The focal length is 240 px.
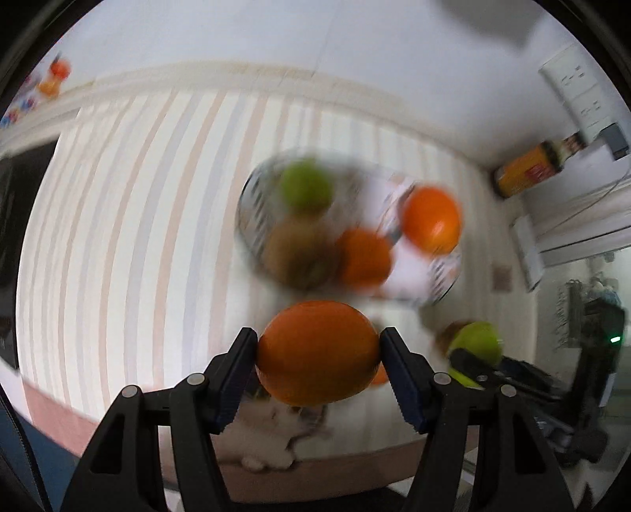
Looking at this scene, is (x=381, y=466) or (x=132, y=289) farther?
(x=381, y=466)

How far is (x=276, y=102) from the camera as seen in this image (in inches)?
11.75

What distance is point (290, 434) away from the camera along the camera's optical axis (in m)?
0.238

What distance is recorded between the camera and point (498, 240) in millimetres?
377

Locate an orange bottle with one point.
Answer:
[529, 171]

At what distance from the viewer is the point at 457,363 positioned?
0.169m

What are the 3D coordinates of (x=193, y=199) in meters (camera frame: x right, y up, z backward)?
(-0.145, 0.080, -0.252)

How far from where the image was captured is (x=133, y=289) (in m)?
0.218

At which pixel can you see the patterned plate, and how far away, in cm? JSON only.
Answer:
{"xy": [410, 281], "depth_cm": 29.2}

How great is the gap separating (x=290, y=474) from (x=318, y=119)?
0.495 metres

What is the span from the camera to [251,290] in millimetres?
255

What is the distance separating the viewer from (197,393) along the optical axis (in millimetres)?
63

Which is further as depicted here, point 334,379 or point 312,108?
point 312,108

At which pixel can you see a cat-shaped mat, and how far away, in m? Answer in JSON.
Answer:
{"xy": [276, 437], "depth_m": 0.233}

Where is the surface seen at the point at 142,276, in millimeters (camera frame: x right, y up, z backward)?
(-199, -11, -224)

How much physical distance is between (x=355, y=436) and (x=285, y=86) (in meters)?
0.488

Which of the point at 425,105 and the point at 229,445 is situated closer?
the point at 229,445

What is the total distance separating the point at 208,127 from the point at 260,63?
0.118 metres

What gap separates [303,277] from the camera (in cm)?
21.9

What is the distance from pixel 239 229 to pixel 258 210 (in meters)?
0.035
